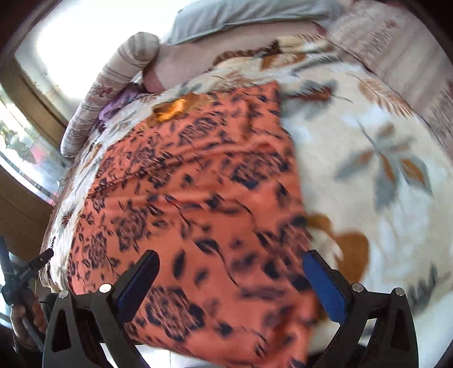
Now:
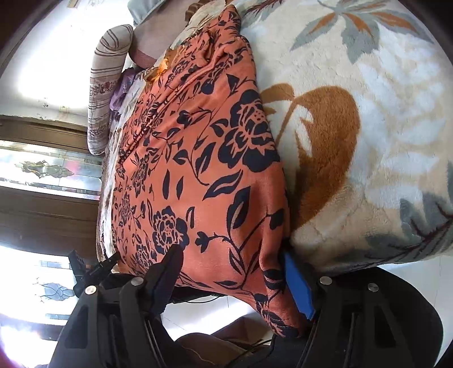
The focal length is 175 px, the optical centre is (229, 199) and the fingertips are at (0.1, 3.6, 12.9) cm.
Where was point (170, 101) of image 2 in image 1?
[185, 159]
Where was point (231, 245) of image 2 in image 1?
[262, 339]
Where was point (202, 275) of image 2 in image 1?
[212, 354]
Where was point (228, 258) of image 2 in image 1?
[254, 347]
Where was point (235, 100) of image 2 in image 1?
[283, 216]
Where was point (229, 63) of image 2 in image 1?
[273, 162]
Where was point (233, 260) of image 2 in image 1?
[259, 349]
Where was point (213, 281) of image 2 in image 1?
[223, 359]
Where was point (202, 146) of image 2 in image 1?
[242, 249]
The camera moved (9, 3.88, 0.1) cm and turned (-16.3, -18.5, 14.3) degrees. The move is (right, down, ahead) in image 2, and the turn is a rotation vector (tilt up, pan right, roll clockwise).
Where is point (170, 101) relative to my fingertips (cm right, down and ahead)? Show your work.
Match in image 1: (185, 159)
Lens distortion: too large to triangulate
Estimated depth ≈ 25.0 cm
Right of the camera ≈ -10.0 cm
Down from the camera ≈ -16.7 cm
Offset = (right, down, depth) − fingertips = (-10.0, -16.7, 25.0) − (0.1, 3.6, 12.9) = (-10.1, -20.3, 12.1) cm
Is that point where the fingertips would close? no
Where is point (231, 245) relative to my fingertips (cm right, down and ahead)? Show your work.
Match in image 1: (262, 339)
Lens distortion: too large to triangulate
Estimated depth ≈ 12.1 cm
Right of the camera = (x − centre x) × depth ÷ focal length = (231 − 229) × 12.1 ÷ 175 = 0.1 cm
Down from the camera = (y − centre y) × depth ÷ focal length = (245 − 199) × 12.1 ÷ 175 = 3.2 cm
Offset = (right, down, depth) − fingertips = (0.1, 3.2, 12.1) − (0.1, 3.6, 12.9) = (0.0, -0.4, -0.8) cm
Is that point where the fingertips would close? yes
